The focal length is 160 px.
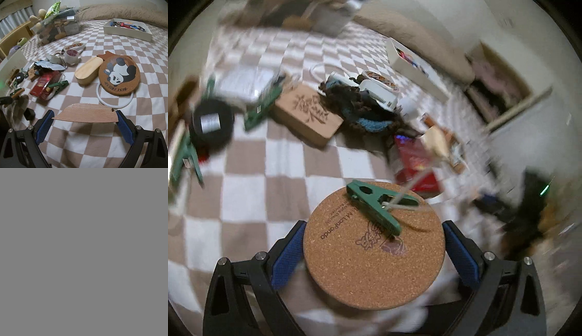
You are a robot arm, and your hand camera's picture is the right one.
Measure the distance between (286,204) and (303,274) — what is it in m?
0.056

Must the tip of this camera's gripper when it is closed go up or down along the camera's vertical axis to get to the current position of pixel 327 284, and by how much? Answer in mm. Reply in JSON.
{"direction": "down", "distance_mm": 25}

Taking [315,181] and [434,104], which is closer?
[315,181]

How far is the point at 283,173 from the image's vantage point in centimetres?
12.1

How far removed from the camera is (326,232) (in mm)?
95

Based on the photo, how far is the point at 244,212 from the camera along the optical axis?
0.286ft

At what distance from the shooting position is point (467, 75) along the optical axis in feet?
3.101

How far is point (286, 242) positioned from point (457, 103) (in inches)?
38.78

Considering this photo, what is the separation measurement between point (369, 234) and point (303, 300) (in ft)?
0.248

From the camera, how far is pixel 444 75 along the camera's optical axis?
0.955m

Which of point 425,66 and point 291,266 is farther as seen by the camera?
point 425,66

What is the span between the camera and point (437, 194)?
0.188 metres

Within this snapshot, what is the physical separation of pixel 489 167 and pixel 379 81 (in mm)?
608

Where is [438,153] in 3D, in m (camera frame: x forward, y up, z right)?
(0.260, 0.041, 0.115)

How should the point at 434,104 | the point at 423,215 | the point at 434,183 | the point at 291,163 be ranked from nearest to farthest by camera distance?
the point at 423,215, the point at 291,163, the point at 434,183, the point at 434,104

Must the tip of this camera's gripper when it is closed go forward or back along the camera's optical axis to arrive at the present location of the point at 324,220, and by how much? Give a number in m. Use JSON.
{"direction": "back", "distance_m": 0.030}

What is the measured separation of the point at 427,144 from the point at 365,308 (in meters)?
0.275

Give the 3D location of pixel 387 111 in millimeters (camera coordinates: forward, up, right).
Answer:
(169, 75, 16)

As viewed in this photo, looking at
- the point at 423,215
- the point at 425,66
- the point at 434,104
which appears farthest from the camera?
the point at 425,66

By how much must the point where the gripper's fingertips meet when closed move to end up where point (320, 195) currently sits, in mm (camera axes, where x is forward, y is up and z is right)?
(2, 19, -46)

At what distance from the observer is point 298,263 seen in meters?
0.095

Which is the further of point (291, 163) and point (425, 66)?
point (425, 66)

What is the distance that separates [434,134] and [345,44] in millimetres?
358

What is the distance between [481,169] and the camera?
0.490 metres

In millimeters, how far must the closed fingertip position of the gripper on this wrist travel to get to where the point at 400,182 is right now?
62

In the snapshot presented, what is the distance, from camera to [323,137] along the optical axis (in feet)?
0.474

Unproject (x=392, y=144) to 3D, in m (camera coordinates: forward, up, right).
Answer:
(0.194, 0.041, 0.023)
